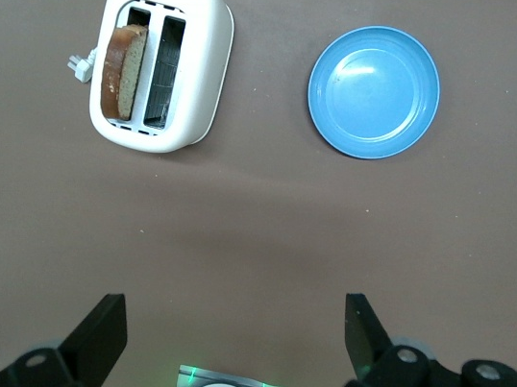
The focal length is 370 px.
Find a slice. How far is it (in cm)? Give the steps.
Pixel: (128, 40)
Endpoints: (111, 117), (130, 25)
Size in pixels = sqrt((130 - 111)^2 + (117 - 25)^2) = 94 px
Real size: about 10.4 cm
Distance = focal length * real size / size in pixels = 370 * 10.4 / 94 = 40.9 cm
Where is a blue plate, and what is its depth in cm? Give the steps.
Pixel: (374, 84)
Endpoints: (308, 93), (438, 93)
Size in pixels = 438 - 308 = 130 px
Real size: about 19.5 cm
Distance = focal length * real size / size in pixels = 370 * 19.5 / 130 = 55.5 cm
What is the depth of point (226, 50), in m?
0.542
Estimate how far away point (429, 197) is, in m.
0.606
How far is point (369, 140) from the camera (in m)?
0.583
